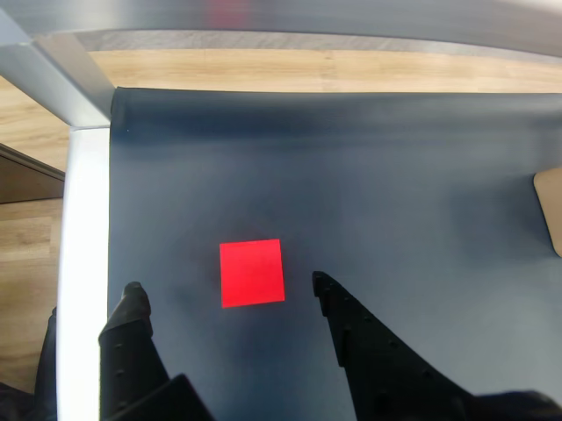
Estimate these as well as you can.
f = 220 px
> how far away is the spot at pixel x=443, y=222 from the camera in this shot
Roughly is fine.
17cm
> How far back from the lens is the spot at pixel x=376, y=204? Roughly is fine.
17cm
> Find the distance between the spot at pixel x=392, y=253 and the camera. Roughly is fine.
16cm
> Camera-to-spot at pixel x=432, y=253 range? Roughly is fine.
17cm
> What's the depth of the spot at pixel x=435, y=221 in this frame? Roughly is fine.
17cm
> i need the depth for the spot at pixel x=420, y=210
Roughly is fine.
17cm
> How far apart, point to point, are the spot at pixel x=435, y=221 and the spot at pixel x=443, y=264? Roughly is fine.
3cm
